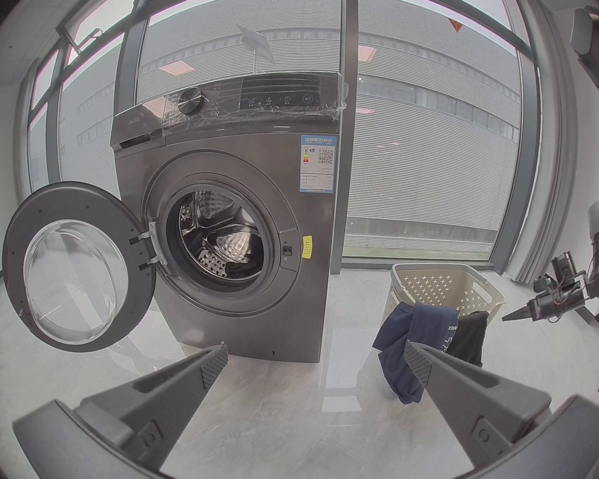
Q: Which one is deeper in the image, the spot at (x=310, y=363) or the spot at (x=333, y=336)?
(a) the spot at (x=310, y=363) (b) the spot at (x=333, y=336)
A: (b) the spot at (x=333, y=336)
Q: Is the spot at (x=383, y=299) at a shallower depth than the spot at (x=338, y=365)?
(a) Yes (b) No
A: (b) No
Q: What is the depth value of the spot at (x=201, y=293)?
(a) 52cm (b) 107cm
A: (a) 52cm
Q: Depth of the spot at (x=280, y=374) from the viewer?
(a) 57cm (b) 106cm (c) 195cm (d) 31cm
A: (a) 57cm
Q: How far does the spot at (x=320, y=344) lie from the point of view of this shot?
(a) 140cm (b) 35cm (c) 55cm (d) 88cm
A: (c) 55cm
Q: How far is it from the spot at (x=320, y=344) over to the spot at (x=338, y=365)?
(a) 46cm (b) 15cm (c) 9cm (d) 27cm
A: (b) 15cm
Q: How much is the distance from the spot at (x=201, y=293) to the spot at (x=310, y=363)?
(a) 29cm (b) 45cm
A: (b) 45cm
